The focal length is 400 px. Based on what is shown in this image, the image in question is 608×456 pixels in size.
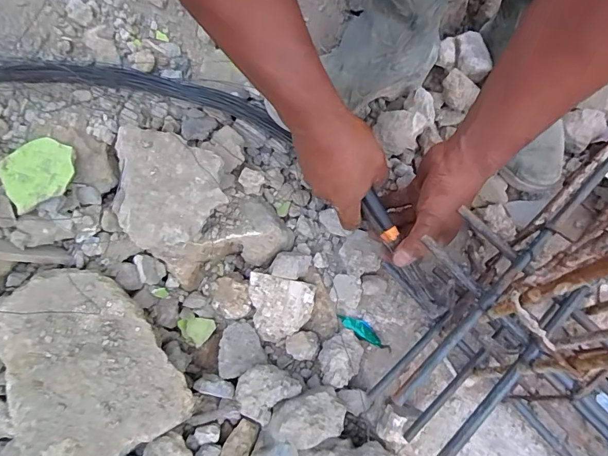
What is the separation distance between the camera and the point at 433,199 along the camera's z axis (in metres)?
0.408

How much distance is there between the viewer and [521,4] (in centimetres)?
50.2

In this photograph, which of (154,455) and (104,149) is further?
(104,149)

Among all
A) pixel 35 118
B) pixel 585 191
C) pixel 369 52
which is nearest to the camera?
pixel 585 191

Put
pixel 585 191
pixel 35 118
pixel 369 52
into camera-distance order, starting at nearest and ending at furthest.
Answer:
pixel 585 191 → pixel 35 118 → pixel 369 52

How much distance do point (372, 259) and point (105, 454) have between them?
0.336 meters

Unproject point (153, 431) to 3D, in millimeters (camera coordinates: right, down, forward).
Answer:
(-141, 190, 377)

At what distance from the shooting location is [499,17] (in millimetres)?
539

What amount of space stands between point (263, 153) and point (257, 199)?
70 mm

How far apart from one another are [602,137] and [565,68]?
343 mm

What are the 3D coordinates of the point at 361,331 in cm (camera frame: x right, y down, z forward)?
(7.0, 12.5, 48.9)

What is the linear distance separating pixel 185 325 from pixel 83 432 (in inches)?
6.07

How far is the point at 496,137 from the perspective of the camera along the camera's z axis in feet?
1.211

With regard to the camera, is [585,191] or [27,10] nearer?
[585,191]

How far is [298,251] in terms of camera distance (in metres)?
0.531

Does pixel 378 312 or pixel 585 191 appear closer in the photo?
pixel 585 191

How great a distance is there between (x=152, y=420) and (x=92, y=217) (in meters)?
0.221

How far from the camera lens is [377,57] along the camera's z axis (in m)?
0.495

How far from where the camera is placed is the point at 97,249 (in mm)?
451

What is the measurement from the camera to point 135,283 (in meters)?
0.462

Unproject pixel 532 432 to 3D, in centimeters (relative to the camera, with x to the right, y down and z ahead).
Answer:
(25.0, 22.4, 43.9)

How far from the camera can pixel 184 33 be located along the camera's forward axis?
516mm

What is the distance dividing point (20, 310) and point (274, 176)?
31.5 centimetres
